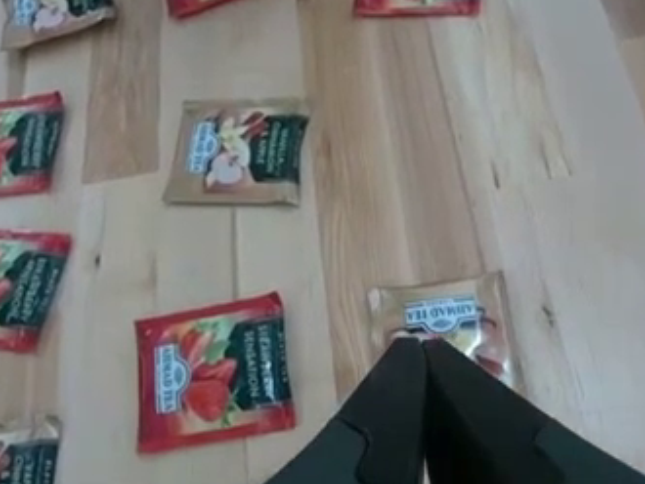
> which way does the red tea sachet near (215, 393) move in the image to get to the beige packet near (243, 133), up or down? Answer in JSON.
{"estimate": "up"}
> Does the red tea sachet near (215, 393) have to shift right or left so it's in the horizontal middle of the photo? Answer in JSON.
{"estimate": "right"}
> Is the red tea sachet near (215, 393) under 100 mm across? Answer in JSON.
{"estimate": true}
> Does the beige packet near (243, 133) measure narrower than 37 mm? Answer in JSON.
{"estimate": false}
